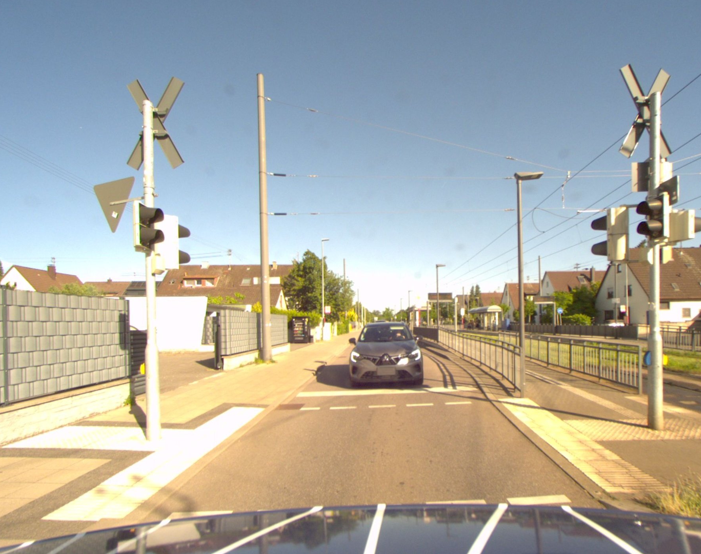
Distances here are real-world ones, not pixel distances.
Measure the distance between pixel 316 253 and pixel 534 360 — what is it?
32829 millimetres

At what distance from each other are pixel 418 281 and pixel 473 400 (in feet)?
150

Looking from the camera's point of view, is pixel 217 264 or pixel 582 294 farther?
pixel 217 264

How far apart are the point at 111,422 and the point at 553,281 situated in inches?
2470

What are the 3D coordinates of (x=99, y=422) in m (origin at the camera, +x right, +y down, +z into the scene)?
(-4.07, 2.40, 6.00)

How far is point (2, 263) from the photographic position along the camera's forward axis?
62823mm

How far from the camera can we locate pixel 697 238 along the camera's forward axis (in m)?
4.26

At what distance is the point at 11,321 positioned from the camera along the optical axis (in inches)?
194

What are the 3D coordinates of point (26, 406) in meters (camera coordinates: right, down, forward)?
(-4.23, 1.72, 4.94)

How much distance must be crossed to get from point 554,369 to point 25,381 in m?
11.8

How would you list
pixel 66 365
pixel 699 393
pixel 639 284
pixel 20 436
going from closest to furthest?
1. pixel 20 436
2. pixel 66 365
3. pixel 699 393
4. pixel 639 284

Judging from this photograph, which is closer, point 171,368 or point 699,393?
point 699,393

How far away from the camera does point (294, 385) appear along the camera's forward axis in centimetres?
964

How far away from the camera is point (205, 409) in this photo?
22.8ft

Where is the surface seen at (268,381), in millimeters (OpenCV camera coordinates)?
(-2291, 2987, 10121)

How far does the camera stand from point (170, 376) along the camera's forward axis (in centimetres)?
1119

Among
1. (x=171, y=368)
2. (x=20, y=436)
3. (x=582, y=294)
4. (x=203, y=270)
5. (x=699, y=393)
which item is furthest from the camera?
(x=203, y=270)

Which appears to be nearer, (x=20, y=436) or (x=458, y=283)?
(x=20, y=436)

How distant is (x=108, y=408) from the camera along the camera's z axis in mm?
6224

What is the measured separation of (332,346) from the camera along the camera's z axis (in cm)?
2495

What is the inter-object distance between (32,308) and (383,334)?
7037 millimetres

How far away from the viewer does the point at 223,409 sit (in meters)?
7.04

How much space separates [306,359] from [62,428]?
10.8 m
